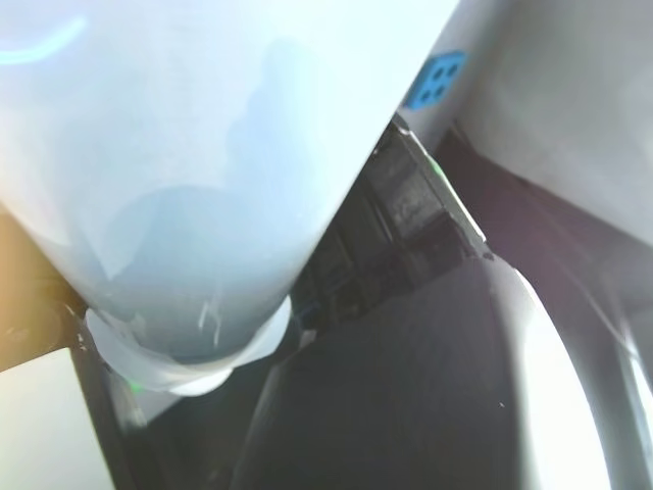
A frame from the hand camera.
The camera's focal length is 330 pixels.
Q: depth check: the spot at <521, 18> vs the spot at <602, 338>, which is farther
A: the spot at <602, 338>
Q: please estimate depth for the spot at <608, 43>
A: 287 millimetres
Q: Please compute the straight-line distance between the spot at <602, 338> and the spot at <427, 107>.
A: 355 millimetres
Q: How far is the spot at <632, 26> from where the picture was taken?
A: 267 millimetres
